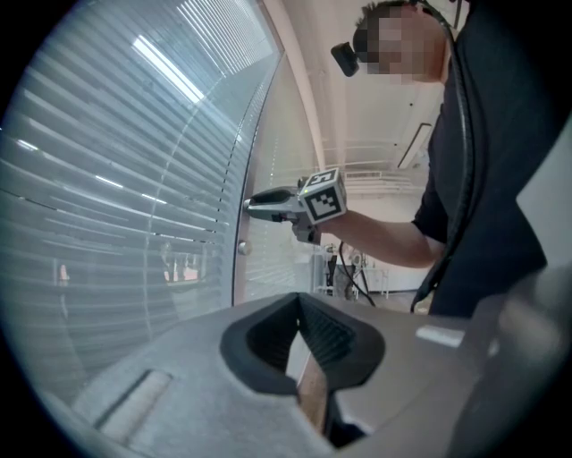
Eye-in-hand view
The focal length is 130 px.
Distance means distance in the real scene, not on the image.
The spot at <372, 183> lies at a distance from the spot at <317, 106> of about 6 feet.
From where the picture was taken, the spot at <317, 106> is about 6 feet away.
Seen from the camera, of the spot at <188, 139> and the spot at <343, 115> the further one is the spot at <343, 115>.
The spot at <380, 138> appears at a camera distance of 7 feet.
Taking depth into account, the spot at <357, 193> and the spot at <188, 139> are 12 feet apart.
In the real scene, the spot at <343, 115> and the spot at <380, 138> are separated by 3 feet, point to point.
